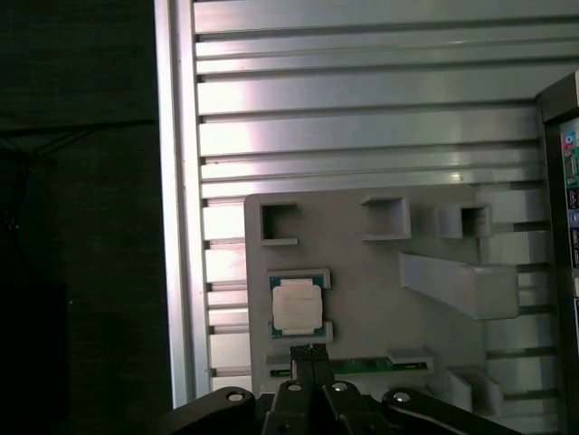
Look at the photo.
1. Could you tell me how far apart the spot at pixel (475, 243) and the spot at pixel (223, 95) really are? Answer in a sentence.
It's about 10.9 in.
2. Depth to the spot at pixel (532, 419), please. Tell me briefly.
Roughly 13.2 in.
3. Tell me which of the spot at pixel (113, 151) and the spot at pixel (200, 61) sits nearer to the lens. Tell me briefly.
The spot at pixel (200, 61), it seems.
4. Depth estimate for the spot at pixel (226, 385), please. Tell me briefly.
Maybe 13.5 in.
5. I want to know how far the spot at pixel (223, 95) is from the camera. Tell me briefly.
Estimated at 13.5 in.
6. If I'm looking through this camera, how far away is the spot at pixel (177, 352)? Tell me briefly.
13.2 in from the camera.
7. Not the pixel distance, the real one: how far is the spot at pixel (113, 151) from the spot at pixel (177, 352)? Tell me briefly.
40.9 in
